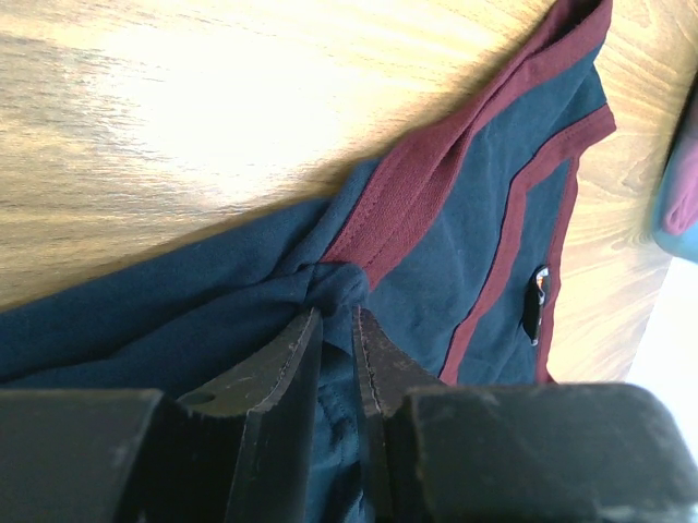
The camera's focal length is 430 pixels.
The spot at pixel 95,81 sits 0.096 m from the camera.
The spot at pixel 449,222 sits 0.194 m from the camera.
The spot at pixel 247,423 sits 0.050 m from the camera.
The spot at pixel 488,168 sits 0.201 m from the camera.
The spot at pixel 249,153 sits 0.126 m from the camera.
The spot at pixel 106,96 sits 0.098 m from the camera.
